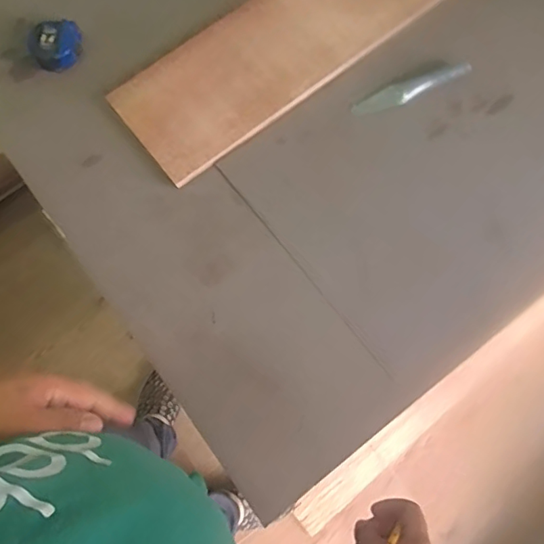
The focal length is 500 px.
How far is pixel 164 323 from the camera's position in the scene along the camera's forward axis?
2.388 ft

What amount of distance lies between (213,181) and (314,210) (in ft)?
0.537

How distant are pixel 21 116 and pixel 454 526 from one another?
48.06 inches

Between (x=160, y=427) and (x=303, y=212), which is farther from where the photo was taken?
(x=160, y=427)

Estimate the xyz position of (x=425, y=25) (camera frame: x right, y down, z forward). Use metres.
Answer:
(0.257, -0.411, 0.833)

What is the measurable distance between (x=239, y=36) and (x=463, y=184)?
0.432m

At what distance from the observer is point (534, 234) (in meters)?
0.732

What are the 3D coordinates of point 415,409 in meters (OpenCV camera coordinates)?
(0.352, 0.337, 1.230)

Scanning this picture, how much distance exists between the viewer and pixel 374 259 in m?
0.772

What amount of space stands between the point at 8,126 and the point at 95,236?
0.813 feet

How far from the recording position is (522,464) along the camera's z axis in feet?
3.867

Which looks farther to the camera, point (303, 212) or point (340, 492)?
point (340, 492)

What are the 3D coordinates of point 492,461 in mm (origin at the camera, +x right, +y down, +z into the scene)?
(526, 450, 1189)

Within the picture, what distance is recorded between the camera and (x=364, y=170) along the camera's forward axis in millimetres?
792

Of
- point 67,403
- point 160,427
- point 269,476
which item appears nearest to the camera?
point 67,403

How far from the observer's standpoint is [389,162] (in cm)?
79.4

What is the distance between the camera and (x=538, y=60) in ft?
2.725

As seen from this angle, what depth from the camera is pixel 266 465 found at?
693mm

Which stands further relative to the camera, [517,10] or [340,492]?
[340,492]

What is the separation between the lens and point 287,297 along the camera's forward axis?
76.4 cm

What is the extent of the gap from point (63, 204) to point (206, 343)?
303 millimetres

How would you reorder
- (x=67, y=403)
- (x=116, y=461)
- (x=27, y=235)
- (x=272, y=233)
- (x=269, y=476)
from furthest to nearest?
(x=27, y=235) > (x=272, y=233) > (x=269, y=476) > (x=67, y=403) > (x=116, y=461)

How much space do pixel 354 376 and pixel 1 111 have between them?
69.7 centimetres
